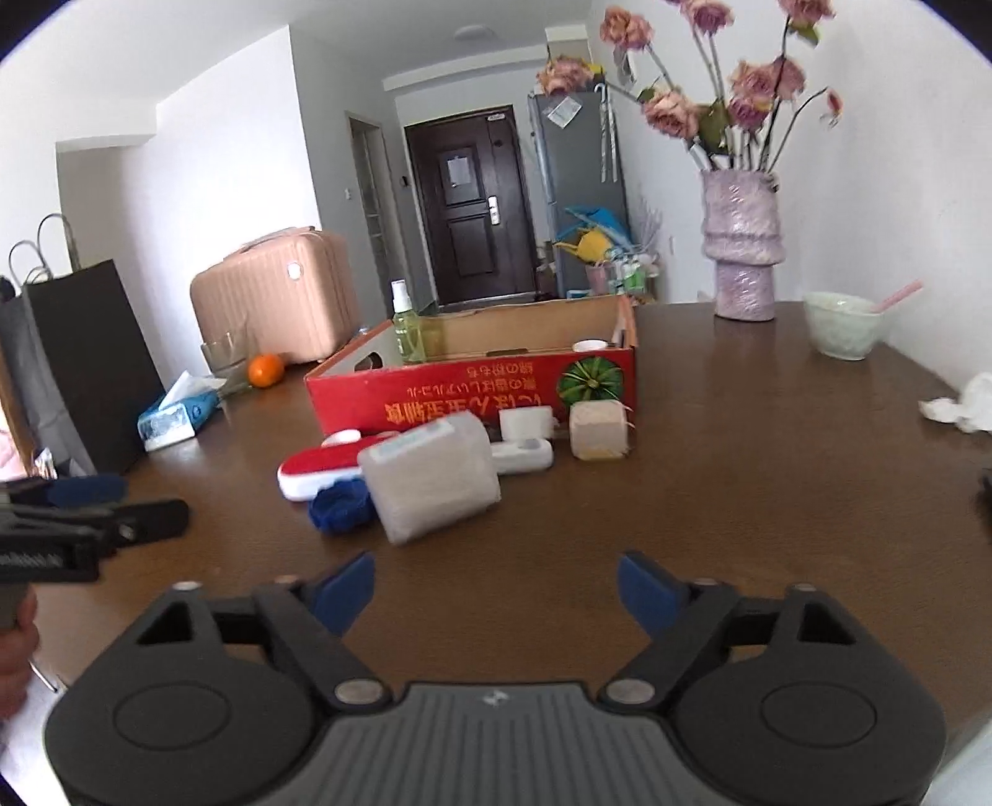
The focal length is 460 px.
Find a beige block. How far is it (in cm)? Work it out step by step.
Location: (599, 429)
Edges: (599, 400), (603, 460)
Apparent span = √((603 − 599)² + (460 − 400)²) = 60 px
Actual span ≈ 4.9 cm
Distance from the camera = focal length × actual span / apparent span = 460 × 4.9 / 60 = 37.6 cm
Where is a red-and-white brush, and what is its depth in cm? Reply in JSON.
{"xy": [317, 472], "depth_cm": 36.3}
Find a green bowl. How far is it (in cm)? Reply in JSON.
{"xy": [844, 332], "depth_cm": 43.3}
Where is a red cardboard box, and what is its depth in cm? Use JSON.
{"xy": [472, 385], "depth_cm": 41.2}
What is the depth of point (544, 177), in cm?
280.3
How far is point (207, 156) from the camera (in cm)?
232.7
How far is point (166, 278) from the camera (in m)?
2.805
